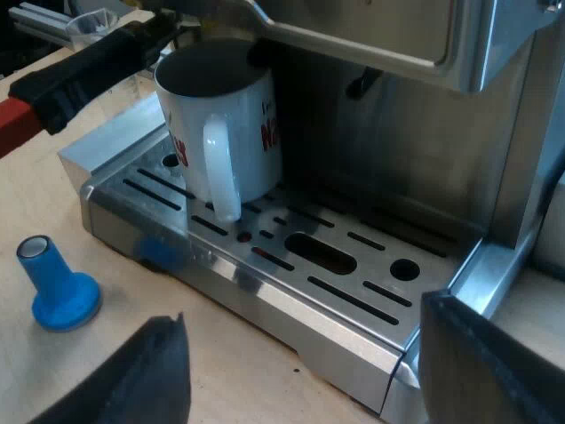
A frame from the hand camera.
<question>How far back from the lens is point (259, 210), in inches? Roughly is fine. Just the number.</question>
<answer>16</answer>
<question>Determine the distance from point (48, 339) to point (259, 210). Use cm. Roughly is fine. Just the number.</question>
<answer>19</answer>
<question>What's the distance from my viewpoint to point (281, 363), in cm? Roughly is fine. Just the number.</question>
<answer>38</answer>
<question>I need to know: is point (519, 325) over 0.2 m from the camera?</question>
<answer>yes</answer>
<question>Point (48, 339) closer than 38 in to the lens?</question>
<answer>yes</answer>
